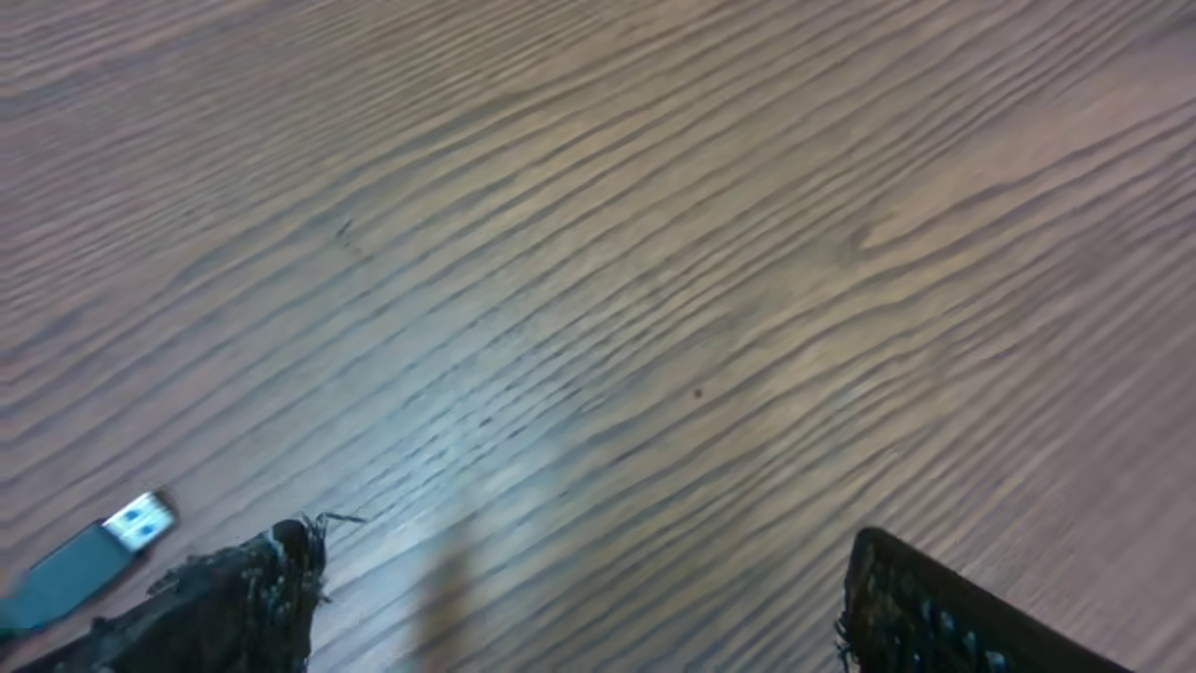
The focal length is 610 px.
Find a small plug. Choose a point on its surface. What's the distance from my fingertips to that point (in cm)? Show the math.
Where the fingertips would meet: pixel (591, 555), depth ≈ 9.5 cm
Small plug: pixel (98, 548), depth ≈ 17.3 cm
Forward = object depth − fingertip depth = 17.3 − 9.5 = 7.8 cm
Right of the fingertips ≈ -14.2 cm
Down from the fingertips ≈ 2.7 cm
Total distance = √(forward² + right² + down²) = √(7.8² + (-14.2)² + 2.7²) = 16.4 cm
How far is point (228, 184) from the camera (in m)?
0.21
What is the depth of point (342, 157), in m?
0.22
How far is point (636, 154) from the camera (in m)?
0.23
